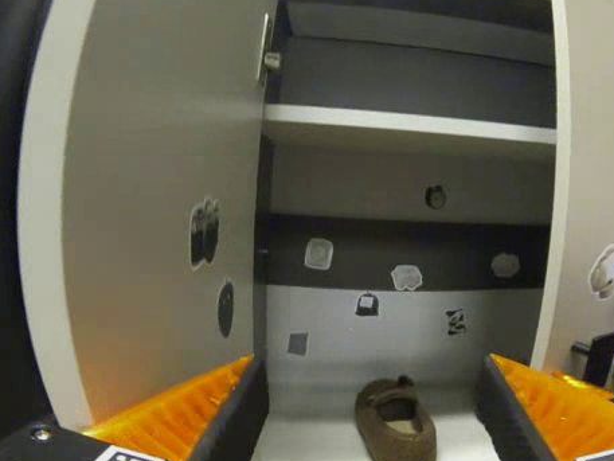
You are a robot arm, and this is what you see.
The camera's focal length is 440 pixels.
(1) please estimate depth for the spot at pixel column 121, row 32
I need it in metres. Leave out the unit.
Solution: 0.101
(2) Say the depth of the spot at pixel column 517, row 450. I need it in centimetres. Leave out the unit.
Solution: 9.3
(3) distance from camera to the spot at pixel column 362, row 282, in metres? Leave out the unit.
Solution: 0.628
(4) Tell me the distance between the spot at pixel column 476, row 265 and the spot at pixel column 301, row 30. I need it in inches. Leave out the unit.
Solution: 18.5
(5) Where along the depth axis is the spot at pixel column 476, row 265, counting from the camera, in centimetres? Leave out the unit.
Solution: 62.3
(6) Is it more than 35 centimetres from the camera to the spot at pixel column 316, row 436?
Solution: yes
